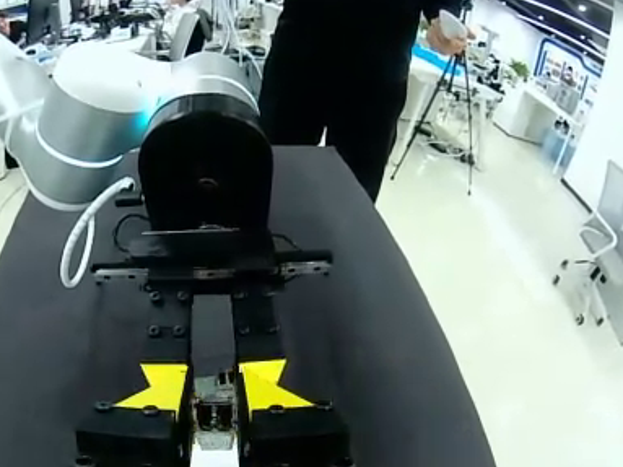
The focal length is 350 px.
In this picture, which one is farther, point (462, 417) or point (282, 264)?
point (462, 417)

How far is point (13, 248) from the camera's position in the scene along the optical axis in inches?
16.08

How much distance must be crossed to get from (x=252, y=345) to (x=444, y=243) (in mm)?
1983

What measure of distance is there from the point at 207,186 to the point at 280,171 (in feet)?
1.732

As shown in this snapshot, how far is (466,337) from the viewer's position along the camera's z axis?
1466 mm

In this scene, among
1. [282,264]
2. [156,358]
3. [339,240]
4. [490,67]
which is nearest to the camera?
[156,358]

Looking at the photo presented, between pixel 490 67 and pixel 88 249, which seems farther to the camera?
pixel 490 67

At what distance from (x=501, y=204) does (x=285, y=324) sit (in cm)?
262.2

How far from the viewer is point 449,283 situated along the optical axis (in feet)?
5.586

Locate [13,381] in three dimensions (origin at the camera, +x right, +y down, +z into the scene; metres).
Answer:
(-0.345, 0.181, 0.268)

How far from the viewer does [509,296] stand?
1732 mm

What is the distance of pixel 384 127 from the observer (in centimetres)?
95.5

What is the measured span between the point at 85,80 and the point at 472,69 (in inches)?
119.08

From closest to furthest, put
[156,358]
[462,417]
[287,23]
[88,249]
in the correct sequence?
[156,358]
[462,417]
[88,249]
[287,23]

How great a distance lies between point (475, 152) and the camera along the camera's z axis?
9.591ft

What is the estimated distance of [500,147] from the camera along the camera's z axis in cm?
349.2

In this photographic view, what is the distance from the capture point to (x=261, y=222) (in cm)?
18.5

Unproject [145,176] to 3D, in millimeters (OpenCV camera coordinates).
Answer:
(-79, -29, 151)

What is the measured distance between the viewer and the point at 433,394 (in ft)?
1.269

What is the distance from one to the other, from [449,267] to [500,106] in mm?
3621

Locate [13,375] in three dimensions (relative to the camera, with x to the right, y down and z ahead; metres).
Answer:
(-0.350, 0.175, 0.273)

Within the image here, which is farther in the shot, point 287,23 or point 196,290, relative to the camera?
point 287,23

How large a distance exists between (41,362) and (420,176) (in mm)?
2519
